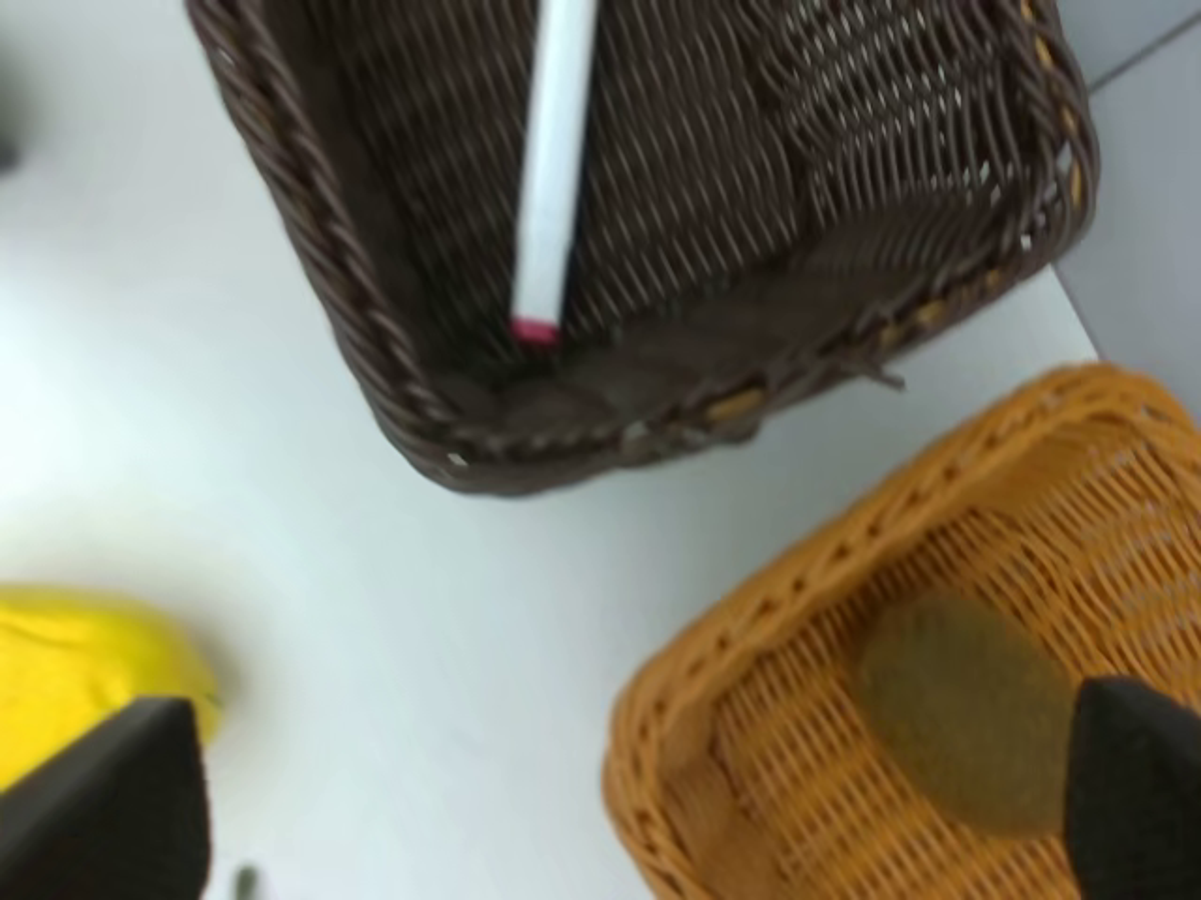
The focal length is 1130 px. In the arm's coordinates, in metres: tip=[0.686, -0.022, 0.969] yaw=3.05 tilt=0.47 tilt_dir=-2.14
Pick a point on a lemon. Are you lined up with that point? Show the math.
Lemon: at (81, 651)
Going straight down, the gripper lands at: (440, 577)
Gap right in the image ≈ -0.089 m
Gap up in the image ≈ -0.010 m
Image right, in the arm's axes = (cos(yaw), sin(yaw)) = (cos(3.05), sin(3.05)) = (-0.996, 0.091)
Image up, in the arm's axes = (-sin(yaw), cos(yaw)) = (-0.091, -0.996)
Move = gap right · image right + gap up · image up = -0.089 · (-0.996, 0.091) + (-0.010) · (-0.091, -0.996) = (0.090, 0.002) m
Target = tip + move = (0.686, -0.022) + (0.090, 0.002) = (0.776, -0.020) m
Distance to move = √(0.090² + 0.002²) = 0.090 m
Lined up (within 0.02 m)? 0.090 ≥ 0.02, so no
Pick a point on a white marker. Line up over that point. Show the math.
White marker: at (560, 92)
Going straight down, the gripper lands at: (440, 577)
Gap right in the image ≈ 0.034 m
Gap up in the image ≈ 0.144 m
Image right, in the arm's axes = (cos(yaw), sin(yaw)) = (cos(3.05), sin(3.05)) = (-0.996, 0.091)
Image up, in the arm's axes = (-sin(yaw), cos(yaw)) = (-0.091, -0.996)
Move = gap right · image right + gap up · image up = 0.034 · (-0.996, 0.091) + 0.144 · (-0.091, -0.996) = (-0.047, -0.140) m
Target = tip + move = (0.686, -0.022) + (-0.047, -0.140) = (0.639, -0.162) m
Distance to move = √((-0.047)² + (-0.140)²) = 0.148 m
Already lined up (within 0.02 m)? 0.148 ≥ 0.02, so no
